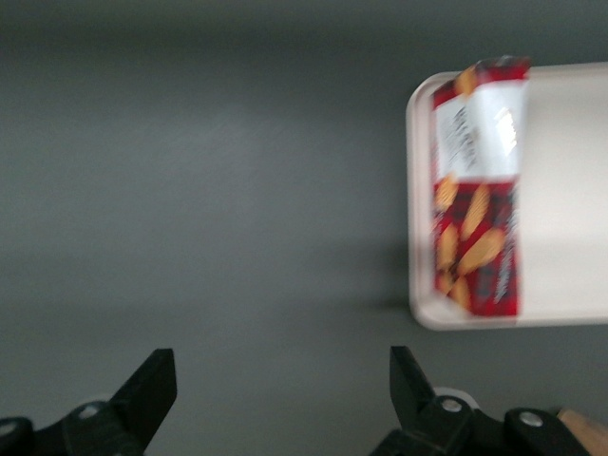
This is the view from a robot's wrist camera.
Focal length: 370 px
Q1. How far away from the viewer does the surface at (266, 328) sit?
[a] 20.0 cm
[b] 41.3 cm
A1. b

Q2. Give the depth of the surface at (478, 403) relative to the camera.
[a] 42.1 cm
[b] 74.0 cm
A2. a

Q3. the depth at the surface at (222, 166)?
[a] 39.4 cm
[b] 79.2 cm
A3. a

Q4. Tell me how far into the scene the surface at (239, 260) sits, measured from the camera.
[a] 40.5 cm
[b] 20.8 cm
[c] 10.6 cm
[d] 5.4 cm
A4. a

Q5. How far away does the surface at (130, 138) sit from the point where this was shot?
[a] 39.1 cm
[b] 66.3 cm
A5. a

